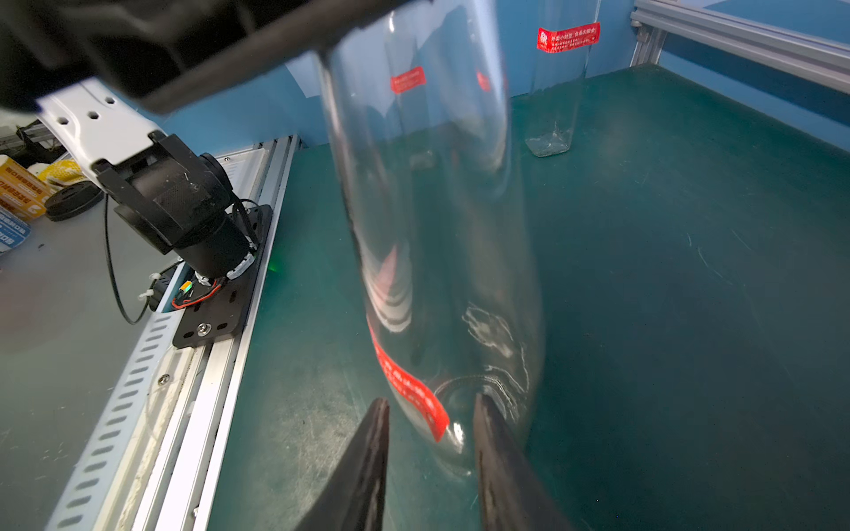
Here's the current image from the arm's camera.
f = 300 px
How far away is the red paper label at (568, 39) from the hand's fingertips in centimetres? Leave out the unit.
39.8
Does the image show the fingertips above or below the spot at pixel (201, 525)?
above
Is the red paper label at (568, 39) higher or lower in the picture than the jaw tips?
higher
